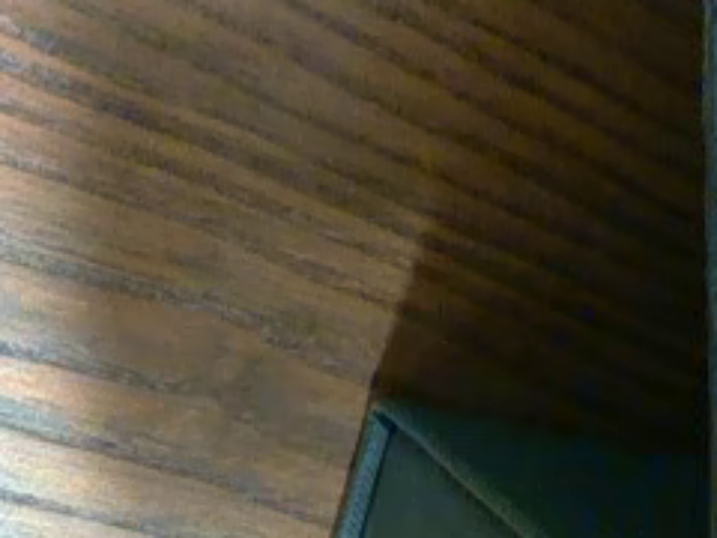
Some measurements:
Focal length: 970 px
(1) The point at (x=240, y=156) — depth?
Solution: 134 millimetres
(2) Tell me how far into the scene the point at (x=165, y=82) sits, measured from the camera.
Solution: 130 millimetres
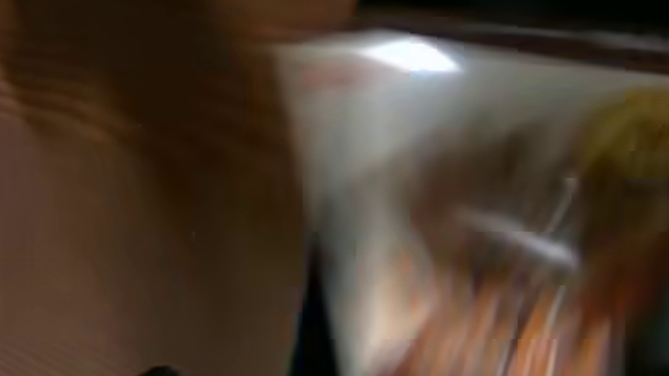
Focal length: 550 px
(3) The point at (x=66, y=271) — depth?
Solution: 340 millimetres
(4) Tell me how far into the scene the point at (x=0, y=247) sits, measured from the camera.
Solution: 371 millimetres
